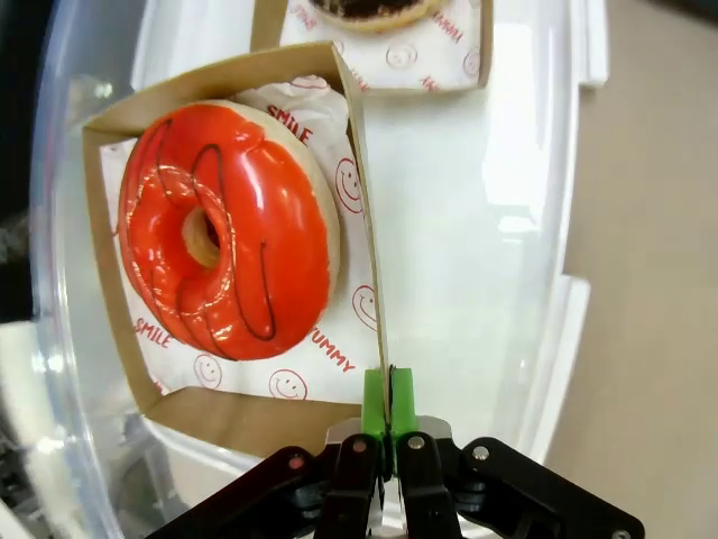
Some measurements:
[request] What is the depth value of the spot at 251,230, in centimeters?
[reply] 10.8 centimeters
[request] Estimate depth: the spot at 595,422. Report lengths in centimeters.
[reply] 21.2 centimeters
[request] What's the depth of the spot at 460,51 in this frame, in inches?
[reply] 7.7 inches
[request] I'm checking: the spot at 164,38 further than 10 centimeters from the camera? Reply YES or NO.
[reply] YES
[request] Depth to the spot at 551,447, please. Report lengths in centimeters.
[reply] 22.3 centimeters
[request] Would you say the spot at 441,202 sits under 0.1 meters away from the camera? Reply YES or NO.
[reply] NO
